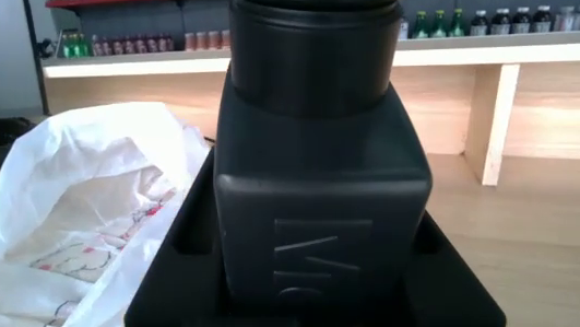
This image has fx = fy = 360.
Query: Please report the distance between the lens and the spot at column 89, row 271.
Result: 37.2 cm.
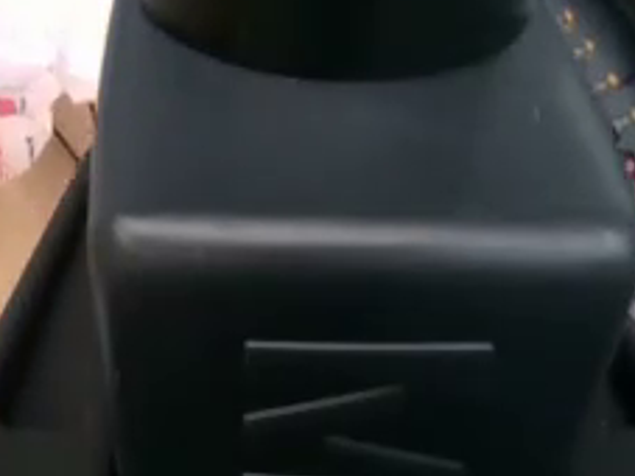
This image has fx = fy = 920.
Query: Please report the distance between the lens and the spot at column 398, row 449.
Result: 6.4 cm.
